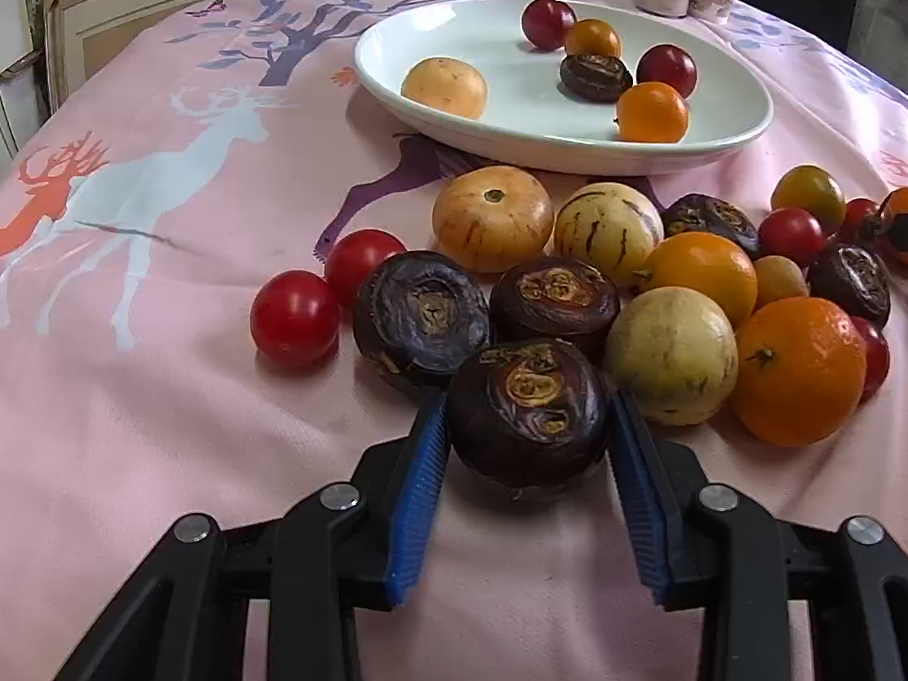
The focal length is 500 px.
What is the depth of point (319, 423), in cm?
13.0
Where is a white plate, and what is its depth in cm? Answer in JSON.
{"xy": [727, 119], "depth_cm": 27.6}
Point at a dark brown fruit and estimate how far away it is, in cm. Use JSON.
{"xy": [568, 299], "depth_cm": 15.1}
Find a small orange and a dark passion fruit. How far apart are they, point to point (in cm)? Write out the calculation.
Small orange: at (799, 384), depth ≈ 11.8 cm
Dark passion fruit: at (527, 406), depth ≈ 10.7 cm
Gap across the image ≈ 7.2 cm
Depth gap = 11.8 − 10.7 = 1.1 cm
Straight-line distance = √(gap across the image² + depth gap²) = √(7.2² + 1.1²) = 7.3 cm
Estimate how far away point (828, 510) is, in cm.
11.1
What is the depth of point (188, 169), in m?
0.214
